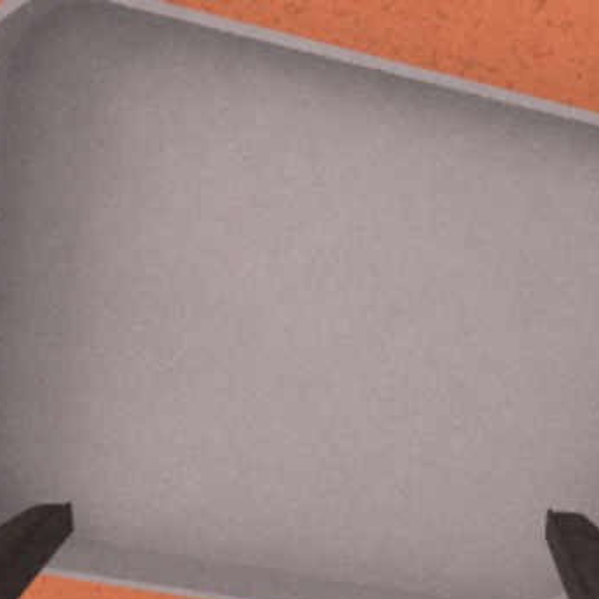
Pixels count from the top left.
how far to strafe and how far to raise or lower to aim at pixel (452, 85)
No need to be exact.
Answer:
Right by 0.03 m / up by 0.08 m
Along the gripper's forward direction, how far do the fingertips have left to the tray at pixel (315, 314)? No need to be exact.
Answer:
0.11 m
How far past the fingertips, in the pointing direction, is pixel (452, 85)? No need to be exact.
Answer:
0.09 m
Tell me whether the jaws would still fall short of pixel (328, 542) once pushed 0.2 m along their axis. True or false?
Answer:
False
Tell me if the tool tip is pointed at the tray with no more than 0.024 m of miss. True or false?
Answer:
True
